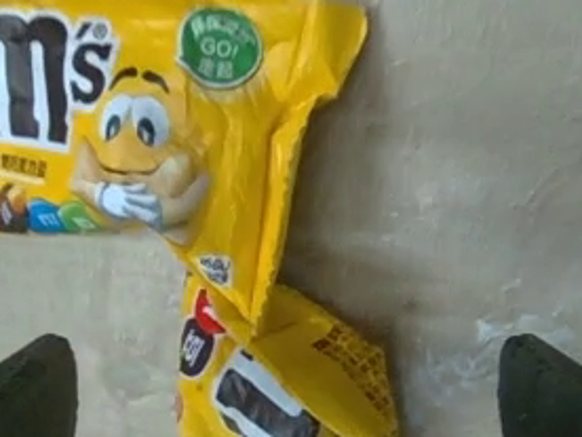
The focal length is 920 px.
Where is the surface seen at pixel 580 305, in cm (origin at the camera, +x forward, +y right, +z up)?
(17.4, 5.5, -1.7)

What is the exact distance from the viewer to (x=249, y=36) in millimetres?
170

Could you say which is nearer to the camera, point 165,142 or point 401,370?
point 165,142

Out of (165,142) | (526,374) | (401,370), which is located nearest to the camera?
(526,374)

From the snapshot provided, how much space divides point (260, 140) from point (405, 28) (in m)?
0.034

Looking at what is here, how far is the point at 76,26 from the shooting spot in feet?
0.589

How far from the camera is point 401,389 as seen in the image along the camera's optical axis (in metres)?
0.199

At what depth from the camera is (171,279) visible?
0.711ft

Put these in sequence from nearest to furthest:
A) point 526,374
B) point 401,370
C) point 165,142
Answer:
1. point 526,374
2. point 165,142
3. point 401,370

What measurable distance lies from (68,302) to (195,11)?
3.78 inches

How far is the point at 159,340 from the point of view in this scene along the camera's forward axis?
8.91 inches

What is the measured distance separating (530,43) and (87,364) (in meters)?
0.142

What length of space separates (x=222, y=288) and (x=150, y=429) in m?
0.077

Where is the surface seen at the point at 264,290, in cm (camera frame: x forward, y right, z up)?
(17.4, -0.5, -1.4)

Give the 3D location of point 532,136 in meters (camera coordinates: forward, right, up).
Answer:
(0.166, 0.044, 0.015)

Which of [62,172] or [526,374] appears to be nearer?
[526,374]

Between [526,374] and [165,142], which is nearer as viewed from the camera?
[526,374]

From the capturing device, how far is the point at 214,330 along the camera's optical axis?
189 millimetres

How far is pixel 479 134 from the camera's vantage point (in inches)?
6.71

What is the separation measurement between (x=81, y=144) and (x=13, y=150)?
0.84 inches

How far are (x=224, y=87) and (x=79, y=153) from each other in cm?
3.2

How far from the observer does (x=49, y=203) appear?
0.187 metres

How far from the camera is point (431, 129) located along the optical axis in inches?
6.87
